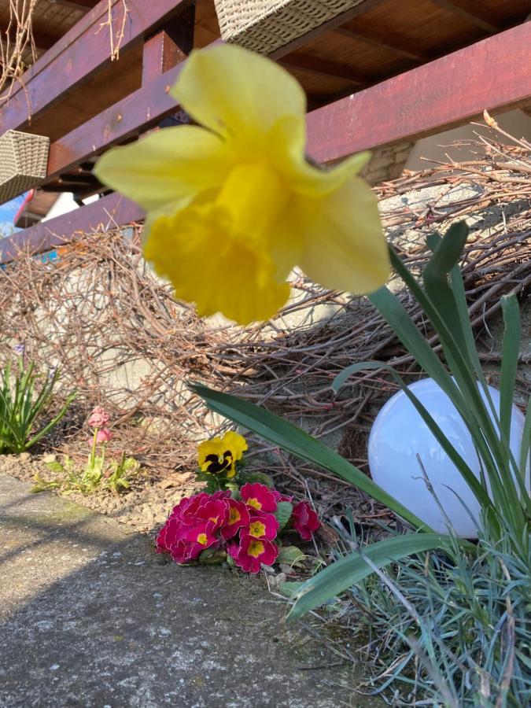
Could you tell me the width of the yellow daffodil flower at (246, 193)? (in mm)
75
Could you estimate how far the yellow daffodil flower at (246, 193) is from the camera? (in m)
0.234
